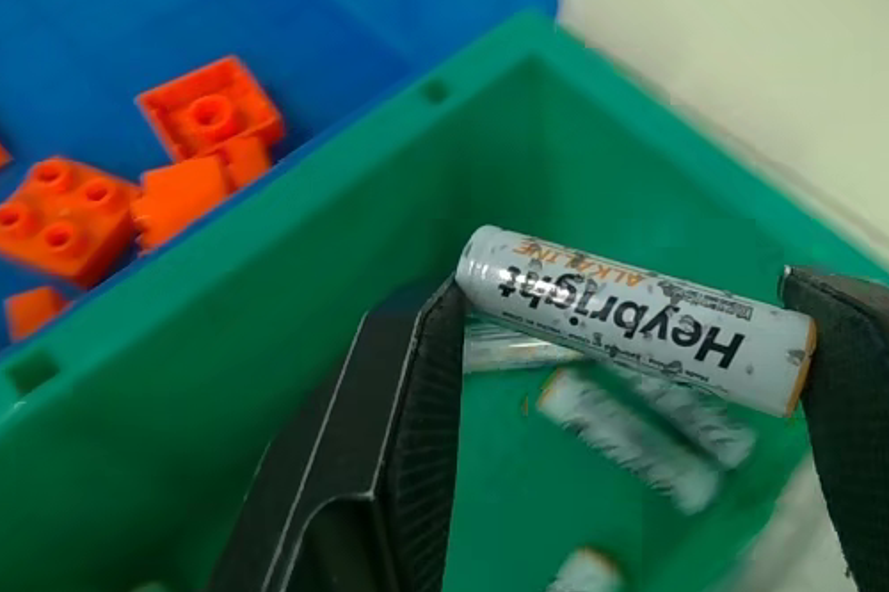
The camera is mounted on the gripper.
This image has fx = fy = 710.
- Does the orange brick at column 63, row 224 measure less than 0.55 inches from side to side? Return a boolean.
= false
